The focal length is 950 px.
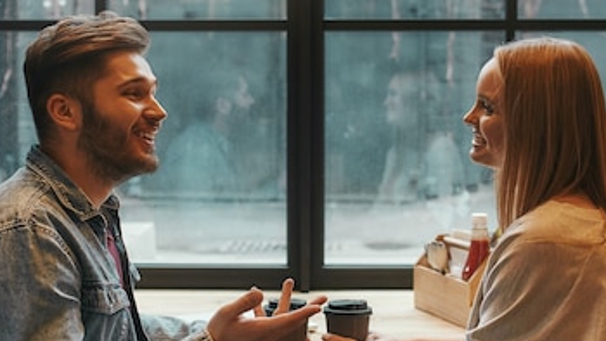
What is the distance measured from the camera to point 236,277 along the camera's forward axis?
2.75 meters

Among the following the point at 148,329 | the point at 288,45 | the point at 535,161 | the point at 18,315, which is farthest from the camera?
the point at 288,45

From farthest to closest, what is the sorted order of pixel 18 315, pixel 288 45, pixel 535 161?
pixel 288 45
pixel 535 161
pixel 18 315

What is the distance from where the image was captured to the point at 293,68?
273cm

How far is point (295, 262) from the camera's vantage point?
2.74m

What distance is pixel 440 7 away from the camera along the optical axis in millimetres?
2763

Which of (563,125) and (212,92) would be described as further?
(212,92)

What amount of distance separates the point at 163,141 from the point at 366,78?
62cm

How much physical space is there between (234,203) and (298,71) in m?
0.43

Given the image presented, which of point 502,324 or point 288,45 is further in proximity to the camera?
point 288,45

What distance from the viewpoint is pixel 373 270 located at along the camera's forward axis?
2.74m

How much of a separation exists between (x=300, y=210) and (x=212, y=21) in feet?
1.98

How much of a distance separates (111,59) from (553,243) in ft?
2.37

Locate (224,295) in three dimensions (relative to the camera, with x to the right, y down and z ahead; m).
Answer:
(-0.22, 0.35, 2.67)

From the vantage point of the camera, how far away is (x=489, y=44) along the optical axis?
9.10ft

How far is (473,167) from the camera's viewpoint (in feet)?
9.16

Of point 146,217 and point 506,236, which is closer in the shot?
point 506,236

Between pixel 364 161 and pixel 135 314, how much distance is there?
1289mm

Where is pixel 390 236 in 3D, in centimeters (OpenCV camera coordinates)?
(26, 19, 280)

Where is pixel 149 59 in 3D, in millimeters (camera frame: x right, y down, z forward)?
(-446, -323, 2758)

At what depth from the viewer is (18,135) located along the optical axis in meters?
2.80

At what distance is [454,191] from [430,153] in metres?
0.13

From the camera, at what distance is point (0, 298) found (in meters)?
1.26
